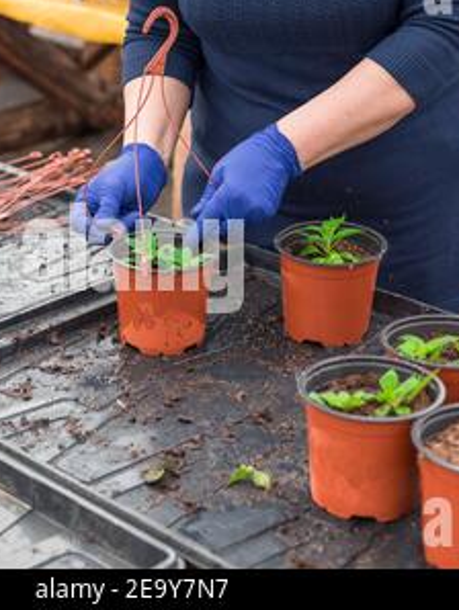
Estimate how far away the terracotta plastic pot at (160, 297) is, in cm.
164.5
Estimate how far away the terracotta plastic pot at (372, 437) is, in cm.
127.4
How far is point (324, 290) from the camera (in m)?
1.653
